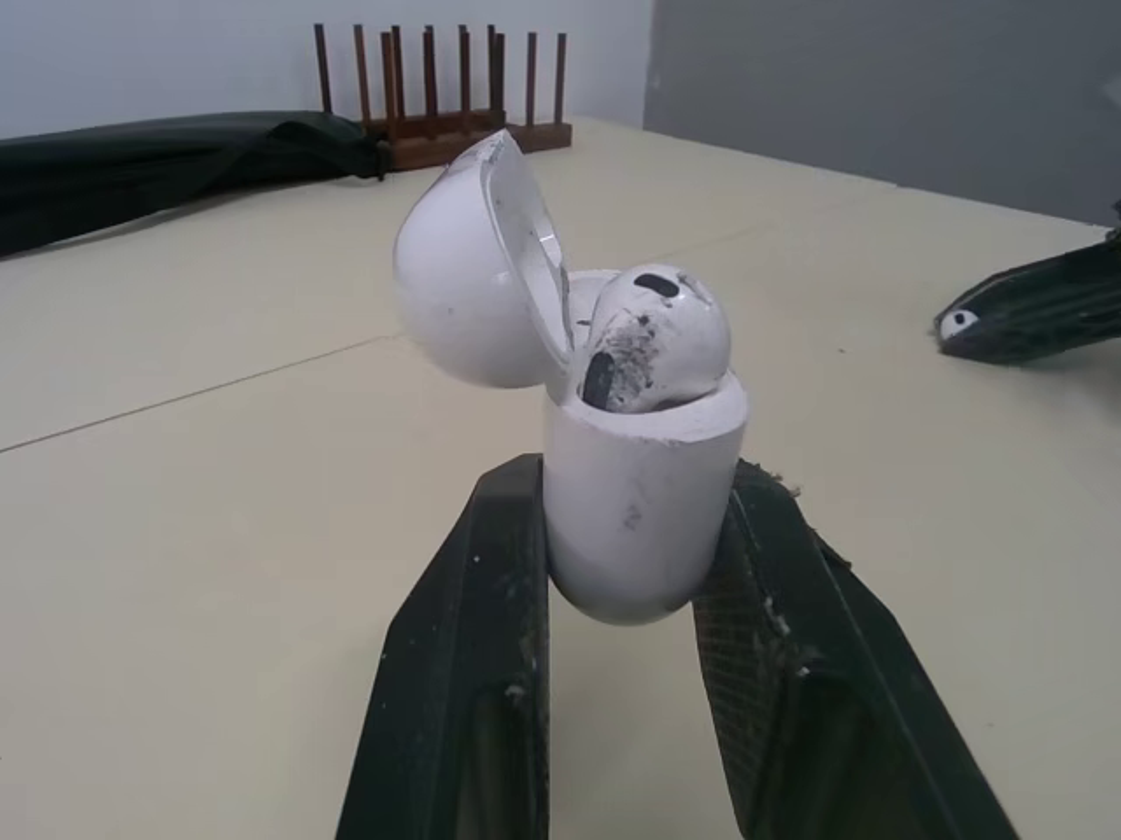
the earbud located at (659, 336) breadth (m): 0.014
